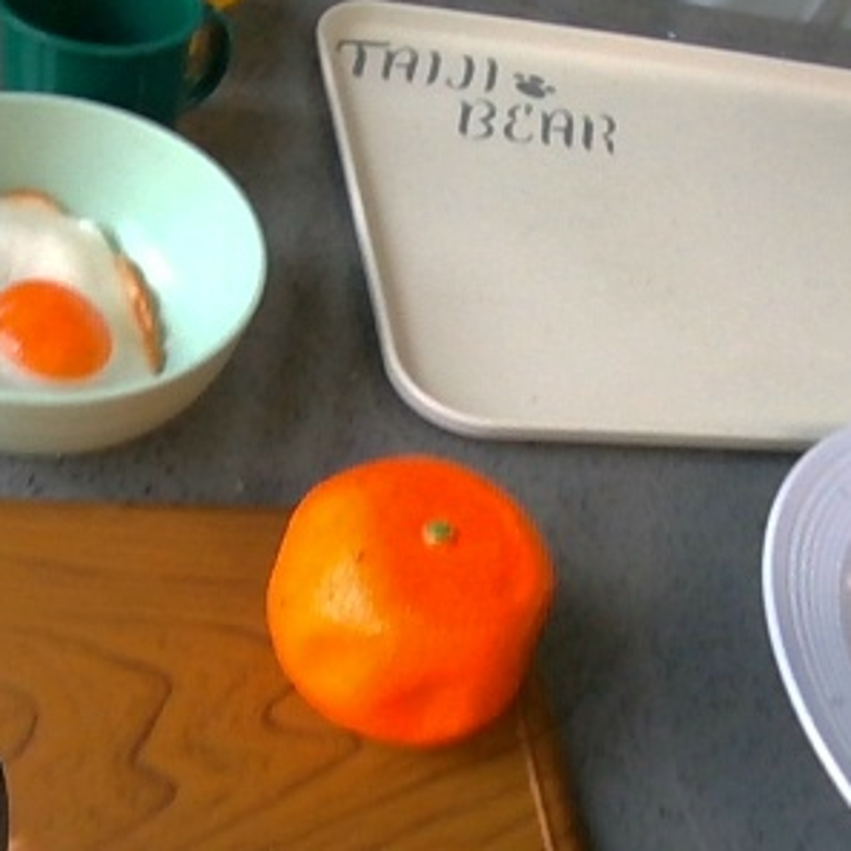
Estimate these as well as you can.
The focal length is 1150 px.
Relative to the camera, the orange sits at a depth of 27 centimetres.
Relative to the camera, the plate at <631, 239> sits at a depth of 48 centimetres.
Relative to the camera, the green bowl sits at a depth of 37 centimetres.
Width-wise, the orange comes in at 7 centimetres.
